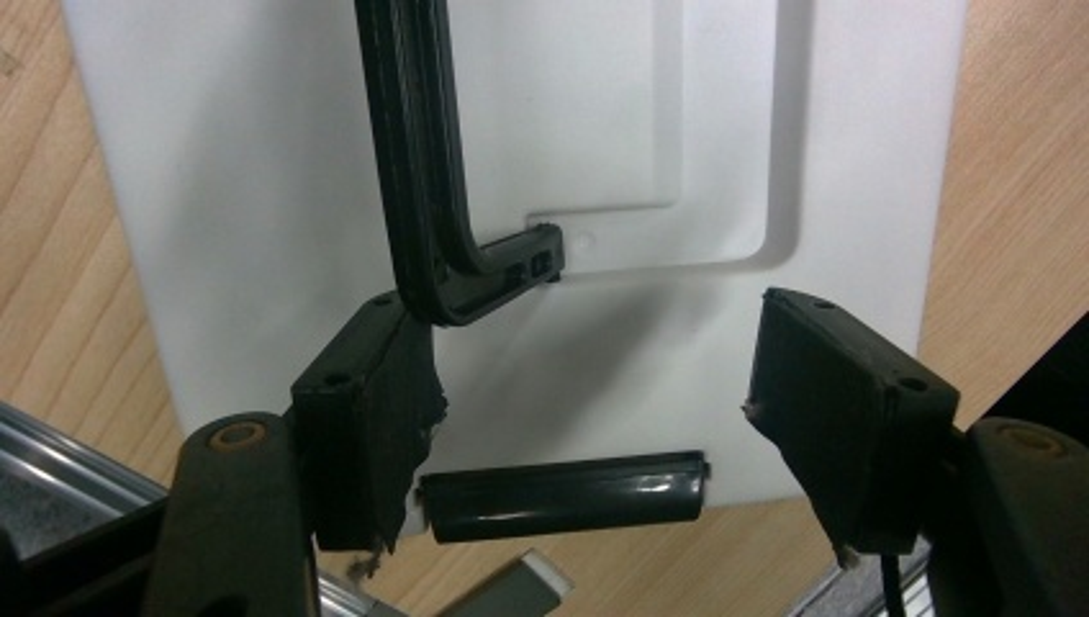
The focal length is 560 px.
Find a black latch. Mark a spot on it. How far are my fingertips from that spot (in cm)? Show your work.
Where the fingertips would meet: at (592, 345), depth ≈ 11.4 cm
Black latch: at (566, 494), depth ≈ 13.7 cm
Forward = object depth - fingertip depth = 13.7 - 11.4 = 2.3 cm
Right of the fingertips ≈ -0.4 cm
Down from the fingertips ≈ 3.8 cm
Total distance = √(forward² + right² + down²) = √(2.3² + (-0.4)² + 3.8²) = 4.5 cm
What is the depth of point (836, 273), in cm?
12.8
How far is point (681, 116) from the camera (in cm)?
11.9
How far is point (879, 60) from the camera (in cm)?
11.5
